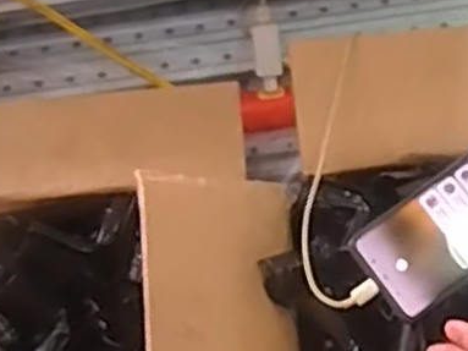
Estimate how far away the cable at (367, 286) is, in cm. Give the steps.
Endpoints: (348, 41), (370, 300)
Actual size ≈ 21.4 cm
Apparent size = √((370 - 348)² + (300 - 41)²) = 260 px
Focal length ≈ 870 px
Distance = focal length · actual size / apparent size = 870 · 21.4 / 260 = 71.6 cm
